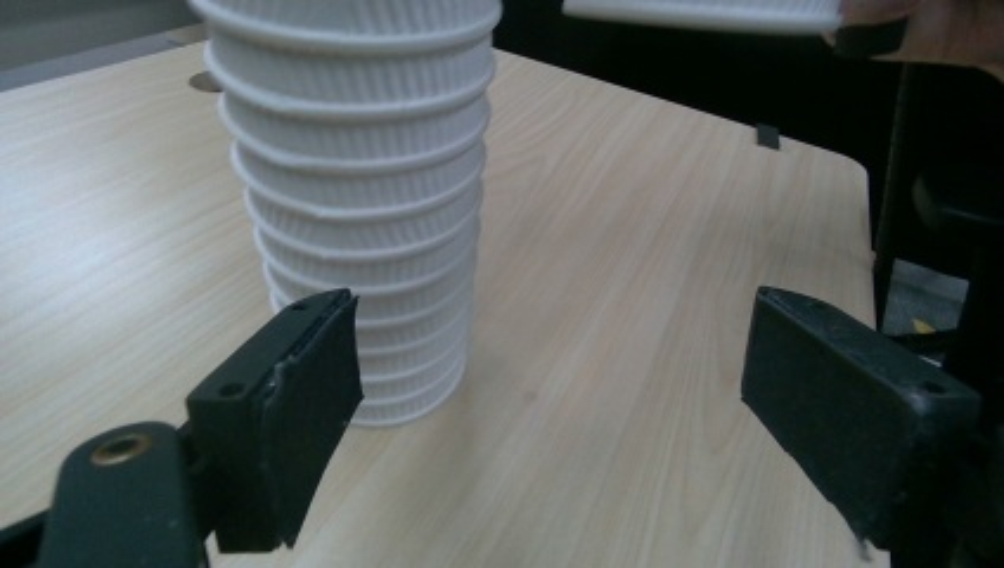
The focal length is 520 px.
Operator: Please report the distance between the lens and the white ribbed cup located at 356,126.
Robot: 12.5 cm.
